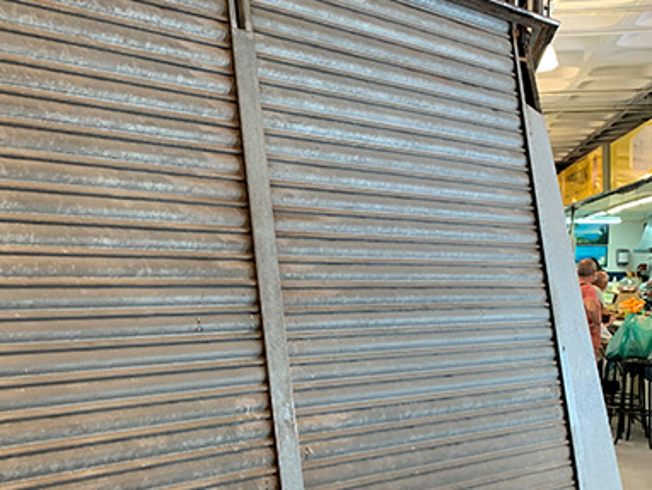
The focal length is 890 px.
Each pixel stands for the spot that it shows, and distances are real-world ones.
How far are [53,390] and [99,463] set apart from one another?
0.21m

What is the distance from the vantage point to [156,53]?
240 centimetres

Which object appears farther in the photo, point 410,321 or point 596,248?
point 596,248

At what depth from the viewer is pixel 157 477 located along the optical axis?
2154mm

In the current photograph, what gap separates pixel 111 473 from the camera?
2048 millimetres

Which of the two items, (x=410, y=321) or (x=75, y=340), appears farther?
(x=410, y=321)

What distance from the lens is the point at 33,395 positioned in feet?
6.31

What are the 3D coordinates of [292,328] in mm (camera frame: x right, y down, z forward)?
(-101, 249, 2633)

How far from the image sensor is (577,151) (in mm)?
18632

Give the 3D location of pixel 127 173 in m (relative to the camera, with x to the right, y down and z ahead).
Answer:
(-0.51, -0.18, 2.25)

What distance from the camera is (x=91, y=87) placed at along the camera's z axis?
220cm

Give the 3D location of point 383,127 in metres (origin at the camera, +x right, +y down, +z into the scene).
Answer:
(0.18, -0.39, 3.11)

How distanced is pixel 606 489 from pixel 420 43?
6.41ft

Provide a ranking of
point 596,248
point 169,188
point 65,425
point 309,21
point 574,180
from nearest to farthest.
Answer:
point 65,425 → point 169,188 → point 309,21 → point 574,180 → point 596,248

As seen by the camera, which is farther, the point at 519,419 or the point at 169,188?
the point at 519,419

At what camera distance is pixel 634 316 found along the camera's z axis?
9360 mm

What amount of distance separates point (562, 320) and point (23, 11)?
2465 mm

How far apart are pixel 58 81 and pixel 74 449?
887 millimetres

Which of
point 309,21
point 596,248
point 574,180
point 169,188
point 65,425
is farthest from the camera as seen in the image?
point 596,248

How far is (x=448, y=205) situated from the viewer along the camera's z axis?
333 cm

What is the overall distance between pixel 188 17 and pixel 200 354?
3.07 ft

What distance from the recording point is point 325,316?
9.03ft

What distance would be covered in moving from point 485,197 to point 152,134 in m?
1.58
